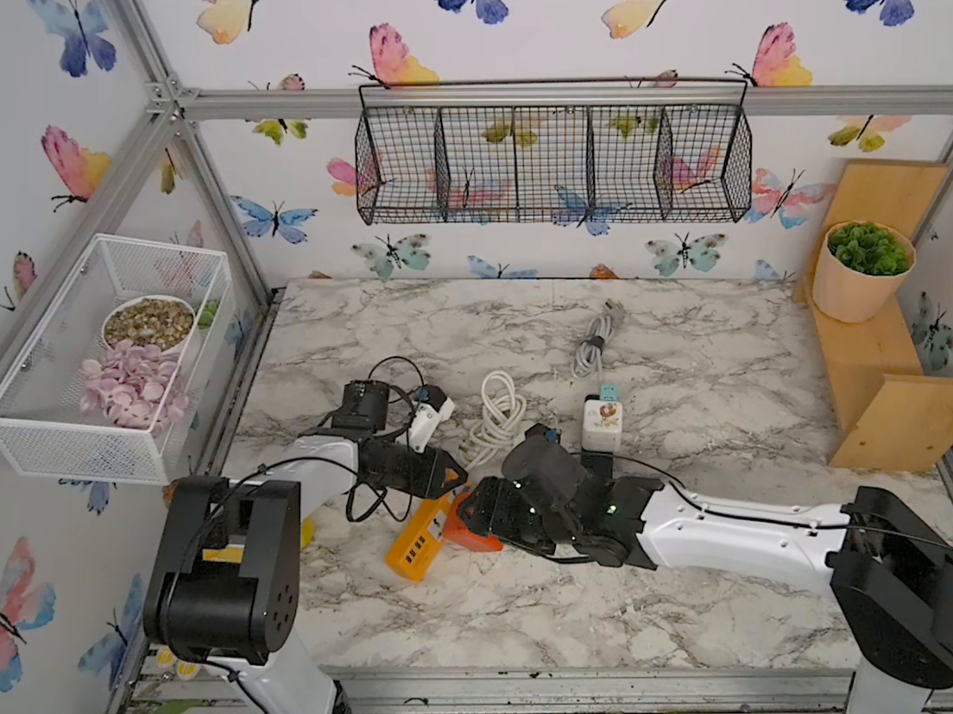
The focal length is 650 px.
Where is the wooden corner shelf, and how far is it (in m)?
(895, 415), 0.891 m
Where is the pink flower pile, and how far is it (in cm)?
(132, 386), 62.9 cm
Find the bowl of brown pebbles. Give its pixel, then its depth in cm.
(147, 320), 71.3 cm
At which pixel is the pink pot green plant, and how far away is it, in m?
(861, 269), 1.011 m
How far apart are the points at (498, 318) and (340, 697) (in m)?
0.683
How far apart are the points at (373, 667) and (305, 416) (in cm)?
41.5
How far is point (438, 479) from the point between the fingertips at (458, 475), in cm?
8.2
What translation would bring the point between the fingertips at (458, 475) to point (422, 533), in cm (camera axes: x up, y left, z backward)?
-6.4, 3.9, 7.6
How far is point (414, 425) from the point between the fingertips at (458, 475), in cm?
12.7
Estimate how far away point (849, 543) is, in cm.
48.9
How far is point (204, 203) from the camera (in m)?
1.061
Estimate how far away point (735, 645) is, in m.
0.838
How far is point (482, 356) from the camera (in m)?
1.136
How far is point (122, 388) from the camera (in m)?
0.625
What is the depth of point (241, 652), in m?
0.478
